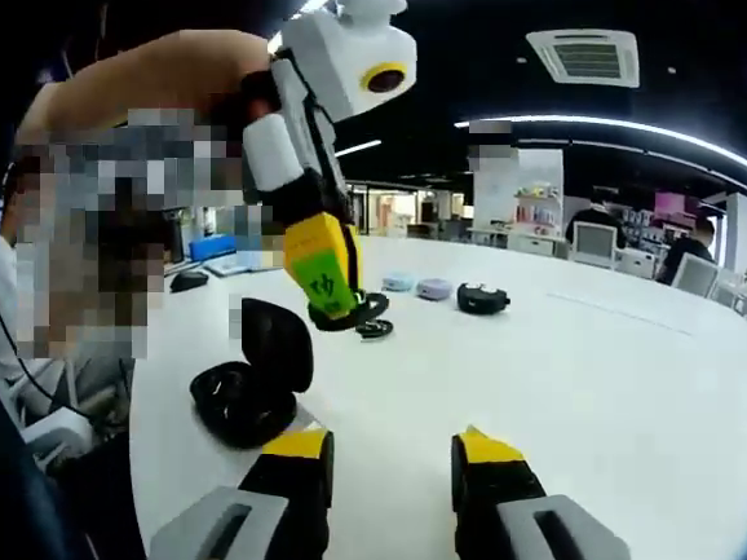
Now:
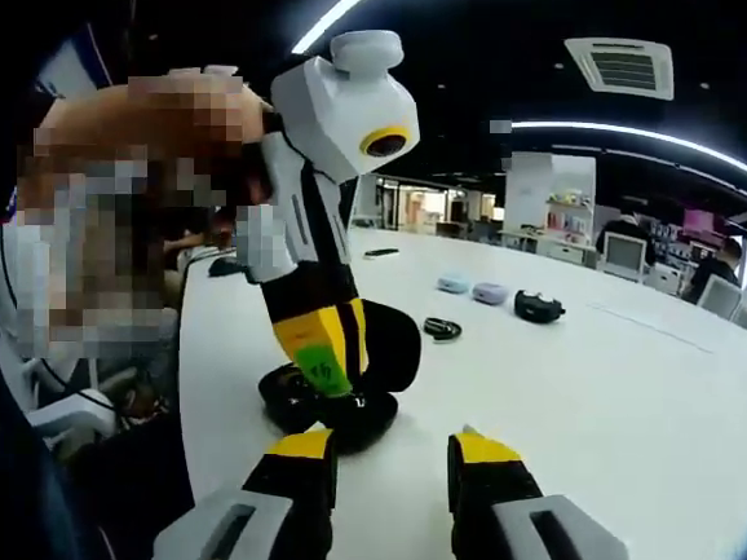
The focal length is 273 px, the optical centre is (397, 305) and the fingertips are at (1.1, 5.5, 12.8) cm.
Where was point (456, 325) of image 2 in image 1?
[387, 322]
